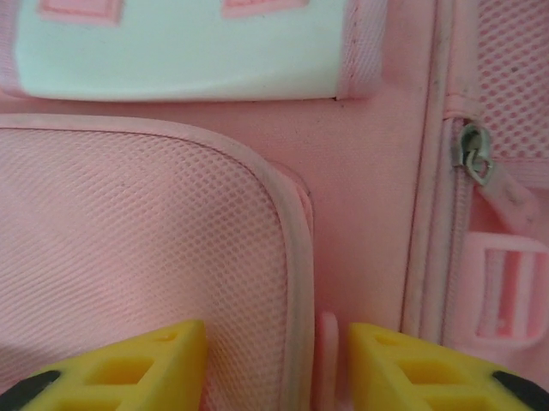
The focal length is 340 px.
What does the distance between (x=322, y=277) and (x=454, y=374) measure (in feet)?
0.136

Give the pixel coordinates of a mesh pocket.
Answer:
[146, 248]

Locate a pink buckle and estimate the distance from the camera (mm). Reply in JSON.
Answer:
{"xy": [506, 291], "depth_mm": 93}

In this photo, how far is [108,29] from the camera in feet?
0.326

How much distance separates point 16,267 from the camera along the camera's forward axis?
0.321ft

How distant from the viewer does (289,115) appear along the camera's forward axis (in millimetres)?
100

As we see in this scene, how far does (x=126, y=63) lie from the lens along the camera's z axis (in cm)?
9.8

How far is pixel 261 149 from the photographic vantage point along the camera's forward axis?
101 millimetres

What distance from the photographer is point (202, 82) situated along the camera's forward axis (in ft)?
0.310

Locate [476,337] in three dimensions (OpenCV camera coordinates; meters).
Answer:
(0.057, 0.036, 0.094)

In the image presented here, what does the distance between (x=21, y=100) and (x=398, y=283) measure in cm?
13.0

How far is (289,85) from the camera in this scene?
3.65 inches

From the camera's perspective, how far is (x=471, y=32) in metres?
0.091

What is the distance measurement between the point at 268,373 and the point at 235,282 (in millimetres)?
25

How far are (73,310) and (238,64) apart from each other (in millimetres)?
84

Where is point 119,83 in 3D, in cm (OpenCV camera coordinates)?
(-4.5, -3.7, 9.8)
